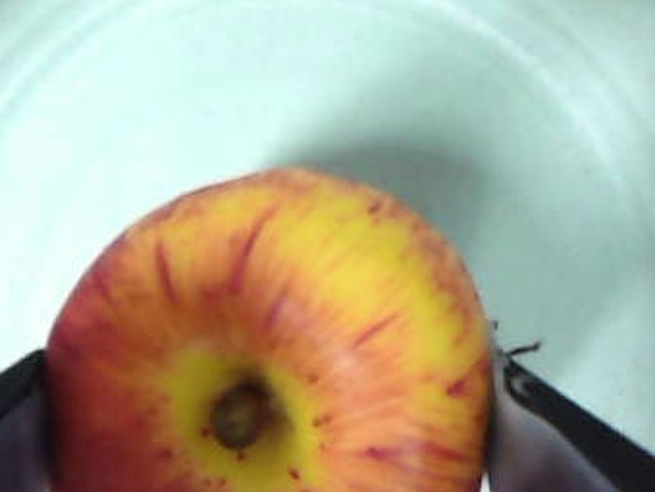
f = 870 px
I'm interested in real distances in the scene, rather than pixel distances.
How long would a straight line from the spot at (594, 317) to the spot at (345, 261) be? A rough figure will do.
80 mm
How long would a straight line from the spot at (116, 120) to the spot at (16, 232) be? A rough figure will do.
33 mm
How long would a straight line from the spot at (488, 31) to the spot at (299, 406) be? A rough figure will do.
94 mm
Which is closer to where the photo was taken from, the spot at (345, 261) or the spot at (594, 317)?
The spot at (345, 261)
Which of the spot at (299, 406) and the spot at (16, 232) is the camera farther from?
The spot at (16, 232)
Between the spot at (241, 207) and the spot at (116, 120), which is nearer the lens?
The spot at (241, 207)
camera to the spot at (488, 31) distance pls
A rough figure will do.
173 mm
